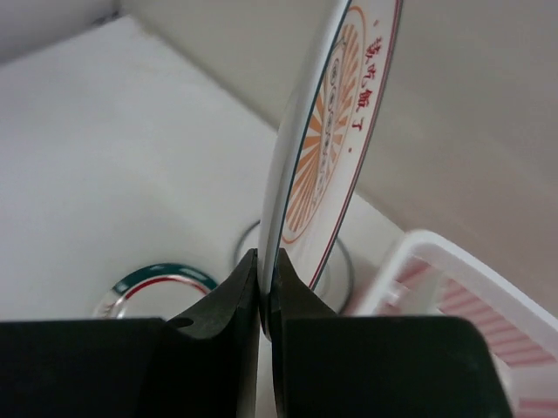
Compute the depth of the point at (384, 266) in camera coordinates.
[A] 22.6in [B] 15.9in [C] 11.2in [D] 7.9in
[B]
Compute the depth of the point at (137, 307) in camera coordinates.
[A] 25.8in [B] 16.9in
[B]
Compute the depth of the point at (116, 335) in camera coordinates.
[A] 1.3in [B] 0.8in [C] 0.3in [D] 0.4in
[A]
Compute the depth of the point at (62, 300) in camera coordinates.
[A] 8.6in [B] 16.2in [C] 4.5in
[B]
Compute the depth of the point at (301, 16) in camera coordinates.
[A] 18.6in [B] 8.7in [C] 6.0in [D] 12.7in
[A]
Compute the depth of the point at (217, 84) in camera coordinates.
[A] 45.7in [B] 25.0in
[B]
